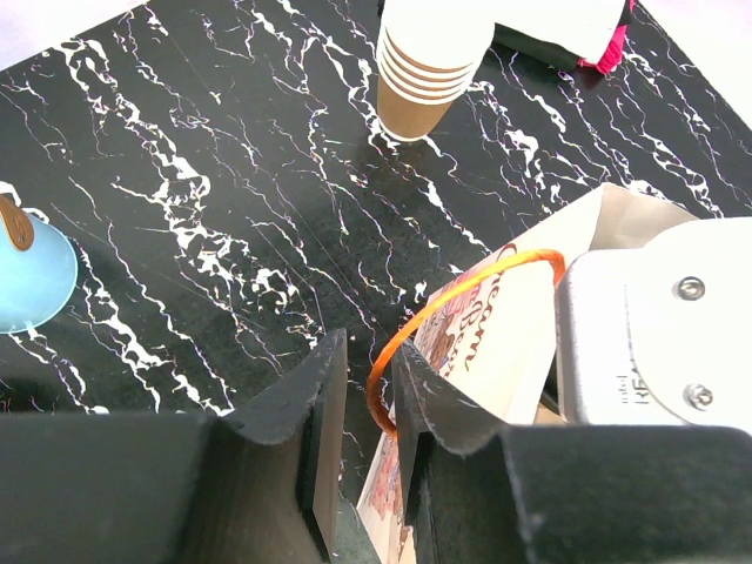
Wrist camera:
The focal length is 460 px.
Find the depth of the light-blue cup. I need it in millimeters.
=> Maybe 357 mm.
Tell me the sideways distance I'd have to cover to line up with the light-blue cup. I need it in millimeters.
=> Maybe 267 mm left.
